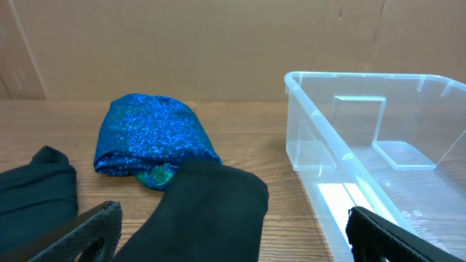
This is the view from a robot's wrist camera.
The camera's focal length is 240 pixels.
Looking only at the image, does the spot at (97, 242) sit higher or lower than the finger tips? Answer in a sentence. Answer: The spot at (97, 242) is lower in the image.
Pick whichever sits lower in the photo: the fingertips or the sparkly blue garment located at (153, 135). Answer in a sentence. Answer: The fingertips are lower in the photo.
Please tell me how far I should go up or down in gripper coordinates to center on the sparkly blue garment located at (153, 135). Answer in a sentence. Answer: Move the gripper 3.5 inches down.
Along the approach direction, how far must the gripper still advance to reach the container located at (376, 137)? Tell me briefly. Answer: 12.6 inches forward.
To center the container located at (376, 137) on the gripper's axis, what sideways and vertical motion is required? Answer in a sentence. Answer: It's 10.5 inches right and 5.2 inches down in the gripper's frame.
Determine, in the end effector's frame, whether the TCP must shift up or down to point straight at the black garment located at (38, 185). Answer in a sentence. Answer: Move down.
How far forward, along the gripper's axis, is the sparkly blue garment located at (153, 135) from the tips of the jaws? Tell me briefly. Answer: About 9.6 inches, forward only.
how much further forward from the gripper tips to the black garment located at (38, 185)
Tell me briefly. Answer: About 6.2 inches.
